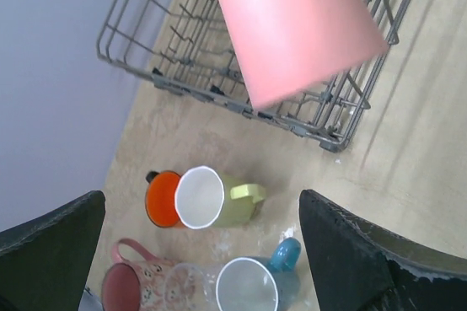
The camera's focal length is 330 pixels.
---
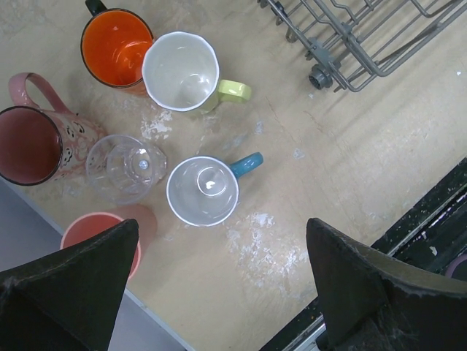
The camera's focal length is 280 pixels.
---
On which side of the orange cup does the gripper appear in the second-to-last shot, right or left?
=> Right.
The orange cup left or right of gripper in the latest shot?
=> Left.
